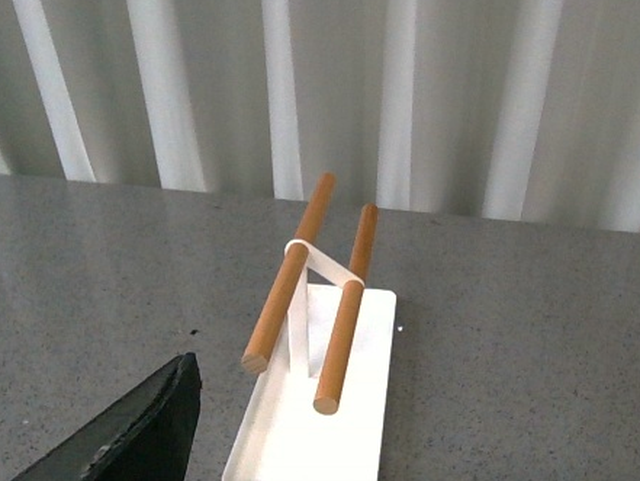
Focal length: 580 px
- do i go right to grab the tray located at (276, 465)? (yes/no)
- No
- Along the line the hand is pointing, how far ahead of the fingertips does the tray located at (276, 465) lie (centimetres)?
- About 20.3 cm.
